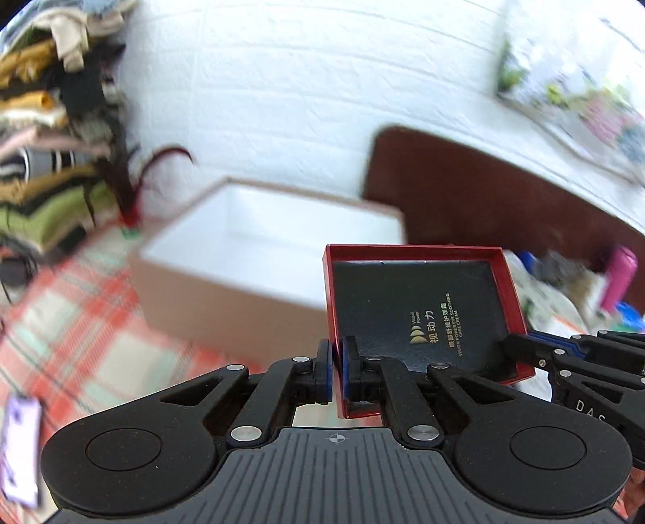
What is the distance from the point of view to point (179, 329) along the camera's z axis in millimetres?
321

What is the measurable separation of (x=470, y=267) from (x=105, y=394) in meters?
0.39

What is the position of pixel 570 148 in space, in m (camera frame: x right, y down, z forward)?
(0.413, -0.218, 0.372)

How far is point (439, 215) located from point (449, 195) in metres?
0.04

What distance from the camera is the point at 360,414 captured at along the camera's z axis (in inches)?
5.33

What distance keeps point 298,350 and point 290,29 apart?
0.46 m

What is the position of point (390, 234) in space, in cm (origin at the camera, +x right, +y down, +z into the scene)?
(9.0, -6.4, 48.8)

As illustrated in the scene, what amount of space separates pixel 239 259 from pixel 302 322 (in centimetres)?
26.1

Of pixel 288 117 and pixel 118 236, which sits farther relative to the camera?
pixel 118 236

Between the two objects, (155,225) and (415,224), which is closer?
(415,224)

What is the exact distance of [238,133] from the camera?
45.7 cm

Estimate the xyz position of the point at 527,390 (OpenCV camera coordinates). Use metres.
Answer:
(0.226, 0.138, 0.280)

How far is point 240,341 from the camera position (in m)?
0.31

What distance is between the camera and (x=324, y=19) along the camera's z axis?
1.094 feet

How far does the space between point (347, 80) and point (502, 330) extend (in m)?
0.41

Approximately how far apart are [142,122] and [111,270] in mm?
295

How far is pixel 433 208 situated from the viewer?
1.545ft

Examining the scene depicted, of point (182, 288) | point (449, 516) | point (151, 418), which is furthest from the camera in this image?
point (182, 288)

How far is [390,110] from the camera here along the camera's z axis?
1.349 feet

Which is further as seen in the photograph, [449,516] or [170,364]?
[170,364]

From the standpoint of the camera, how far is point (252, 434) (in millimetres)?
59

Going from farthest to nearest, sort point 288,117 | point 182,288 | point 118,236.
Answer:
point 118,236 → point 288,117 → point 182,288

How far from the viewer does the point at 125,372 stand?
279 mm
